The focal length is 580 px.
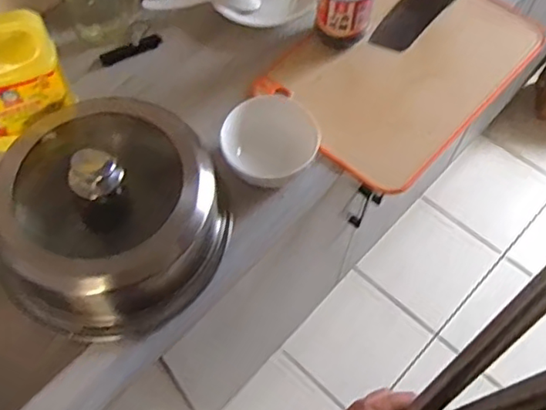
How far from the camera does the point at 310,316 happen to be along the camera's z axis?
1.484m

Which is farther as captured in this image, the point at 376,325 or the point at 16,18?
the point at 376,325

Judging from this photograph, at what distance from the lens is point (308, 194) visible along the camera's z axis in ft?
2.731

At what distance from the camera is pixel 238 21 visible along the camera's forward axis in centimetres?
97.6

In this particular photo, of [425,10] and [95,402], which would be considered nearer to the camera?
[95,402]

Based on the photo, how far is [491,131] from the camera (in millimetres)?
1879

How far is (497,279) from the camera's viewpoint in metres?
1.613

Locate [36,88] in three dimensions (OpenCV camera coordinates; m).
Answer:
(-0.318, -0.156, 0.756)

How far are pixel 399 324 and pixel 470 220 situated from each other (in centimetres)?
43.0

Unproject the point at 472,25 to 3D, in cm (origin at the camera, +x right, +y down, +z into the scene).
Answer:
(31.8, -28.9, 96.6)

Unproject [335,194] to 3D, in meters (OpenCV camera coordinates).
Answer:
(0.094, -0.016, 0.912)

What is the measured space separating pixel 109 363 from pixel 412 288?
3.126 feet

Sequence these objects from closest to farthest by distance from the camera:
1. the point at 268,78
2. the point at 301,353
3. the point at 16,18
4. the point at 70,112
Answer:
1. the point at 16,18
2. the point at 70,112
3. the point at 268,78
4. the point at 301,353

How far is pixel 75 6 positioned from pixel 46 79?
0.247 m

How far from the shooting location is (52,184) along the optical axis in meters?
0.816

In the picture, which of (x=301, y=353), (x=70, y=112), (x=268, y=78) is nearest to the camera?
(x=70, y=112)

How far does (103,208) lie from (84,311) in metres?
0.133

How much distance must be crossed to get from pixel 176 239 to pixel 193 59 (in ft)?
1.250

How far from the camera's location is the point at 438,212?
1672 millimetres

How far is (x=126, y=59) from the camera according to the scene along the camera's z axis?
949mm

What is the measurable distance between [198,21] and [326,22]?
227 mm

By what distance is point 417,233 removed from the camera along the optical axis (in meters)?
1.601
